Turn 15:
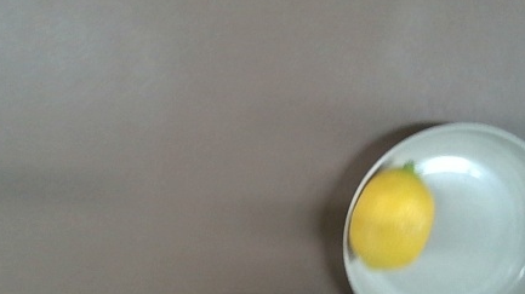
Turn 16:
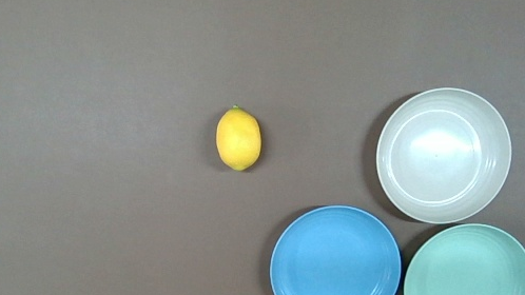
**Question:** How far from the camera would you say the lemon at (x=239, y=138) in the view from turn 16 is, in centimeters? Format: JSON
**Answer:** {"estimate_cm": 55.7}

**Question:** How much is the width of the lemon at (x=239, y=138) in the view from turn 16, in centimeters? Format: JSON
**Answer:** {"estimate_cm": 6.4}

